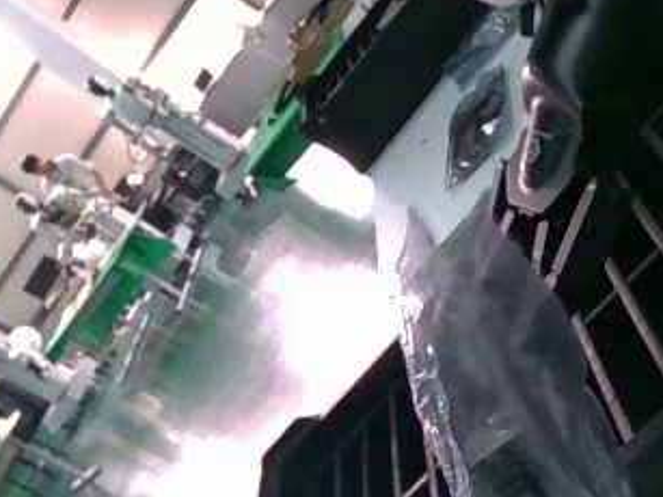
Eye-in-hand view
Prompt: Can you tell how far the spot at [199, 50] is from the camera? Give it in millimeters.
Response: 7480 mm

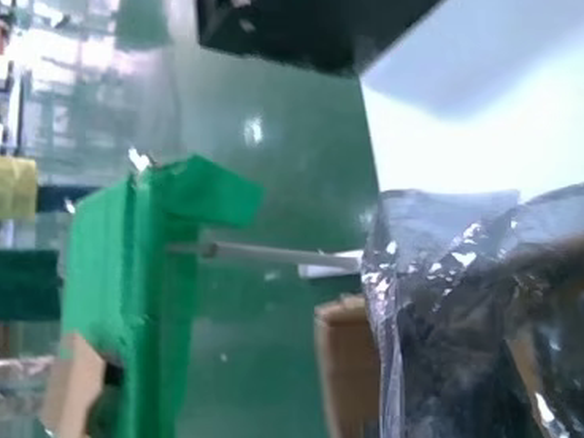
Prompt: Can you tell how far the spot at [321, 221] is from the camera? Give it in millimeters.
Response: 1900 mm

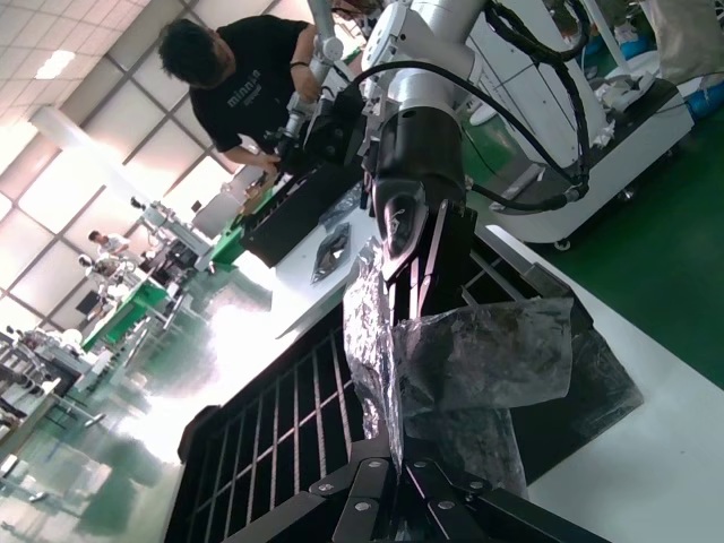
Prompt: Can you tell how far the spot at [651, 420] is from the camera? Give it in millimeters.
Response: 405 mm

